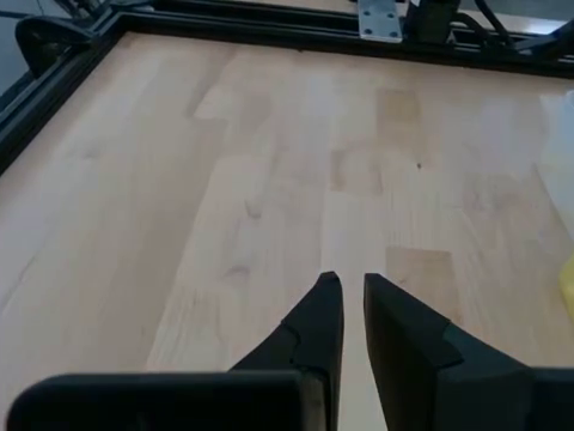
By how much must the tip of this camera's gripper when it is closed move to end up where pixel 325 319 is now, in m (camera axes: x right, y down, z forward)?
(-0.009, 0.000, -0.032)

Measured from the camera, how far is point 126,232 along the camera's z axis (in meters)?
0.28

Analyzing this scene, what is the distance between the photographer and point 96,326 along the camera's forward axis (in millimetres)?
239

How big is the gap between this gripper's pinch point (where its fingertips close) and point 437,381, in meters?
0.05

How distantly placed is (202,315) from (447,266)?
0.563 ft

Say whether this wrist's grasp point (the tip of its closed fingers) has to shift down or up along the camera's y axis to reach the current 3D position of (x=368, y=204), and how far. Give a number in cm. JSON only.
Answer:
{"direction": "up", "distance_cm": 2.9}

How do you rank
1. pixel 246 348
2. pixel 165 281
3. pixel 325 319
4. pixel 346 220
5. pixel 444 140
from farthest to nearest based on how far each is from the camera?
1. pixel 444 140
2. pixel 346 220
3. pixel 165 281
4. pixel 246 348
5. pixel 325 319

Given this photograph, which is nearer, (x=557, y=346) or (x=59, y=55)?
(x=557, y=346)

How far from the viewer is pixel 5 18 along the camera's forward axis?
2.30 metres

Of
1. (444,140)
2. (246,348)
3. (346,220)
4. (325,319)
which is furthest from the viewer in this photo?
(444,140)

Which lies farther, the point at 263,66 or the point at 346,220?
the point at 263,66

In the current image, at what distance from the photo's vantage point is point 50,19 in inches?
16.06

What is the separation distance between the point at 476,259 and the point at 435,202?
0.06 metres

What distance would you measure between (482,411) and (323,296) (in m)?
0.05

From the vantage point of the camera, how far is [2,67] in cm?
198.7

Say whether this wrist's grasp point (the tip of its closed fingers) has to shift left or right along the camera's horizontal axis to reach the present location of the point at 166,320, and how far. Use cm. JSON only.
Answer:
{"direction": "left", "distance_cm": 9.1}

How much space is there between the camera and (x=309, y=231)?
0.29 meters

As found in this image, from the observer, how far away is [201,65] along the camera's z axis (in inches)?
17.14

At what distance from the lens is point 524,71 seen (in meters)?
0.44

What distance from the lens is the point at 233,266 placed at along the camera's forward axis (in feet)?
0.88

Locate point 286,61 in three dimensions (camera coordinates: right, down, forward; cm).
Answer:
(0.0, -17.6, 44.6)

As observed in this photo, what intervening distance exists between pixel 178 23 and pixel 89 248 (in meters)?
0.32

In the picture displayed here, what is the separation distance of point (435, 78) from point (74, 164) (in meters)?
0.38

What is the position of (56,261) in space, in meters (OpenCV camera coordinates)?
(-0.154, 0.031, 0.268)

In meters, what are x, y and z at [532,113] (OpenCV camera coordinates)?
(0.262, -0.109, 0.395)

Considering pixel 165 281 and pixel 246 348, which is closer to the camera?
pixel 246 348

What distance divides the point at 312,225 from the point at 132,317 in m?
0.14
